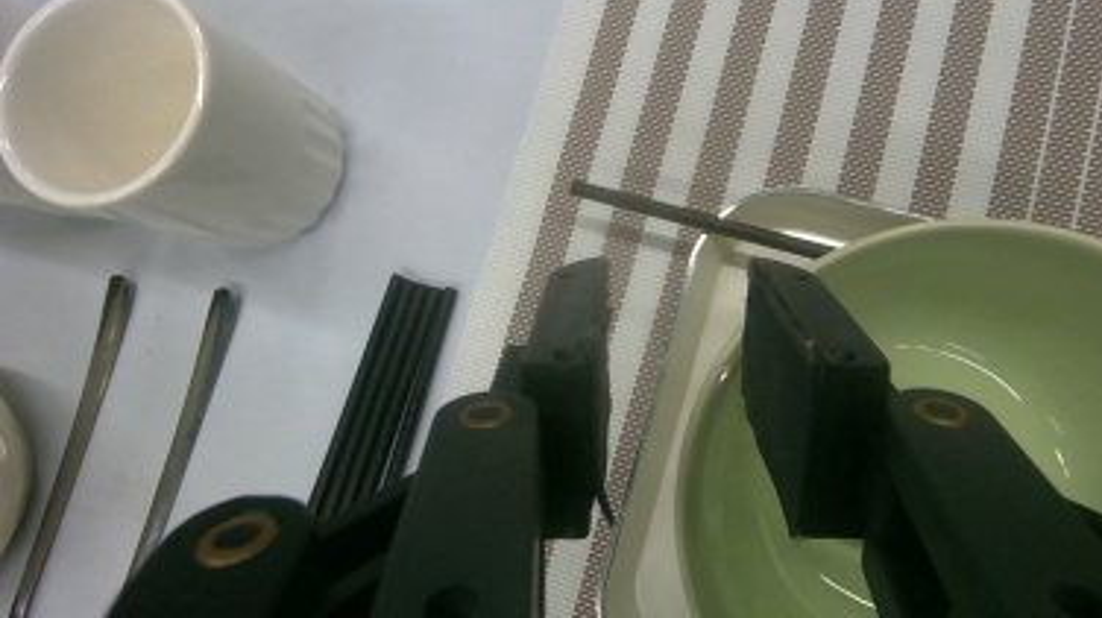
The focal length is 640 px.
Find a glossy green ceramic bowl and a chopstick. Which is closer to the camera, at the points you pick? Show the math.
Glossy green ceramic bowl: pixel (1021, 317), depth ≈ 15.5 cm
Chopstick: pixel (376, 426), depth ≈ 20.9 cm
Depths: 15.5 < 20.9
Closer to the camera: glossy green ceramic bowl
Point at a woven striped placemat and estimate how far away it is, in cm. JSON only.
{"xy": [951, 65], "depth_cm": 20.3}
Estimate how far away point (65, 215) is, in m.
0.240
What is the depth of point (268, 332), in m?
0.222
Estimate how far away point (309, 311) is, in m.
0.221
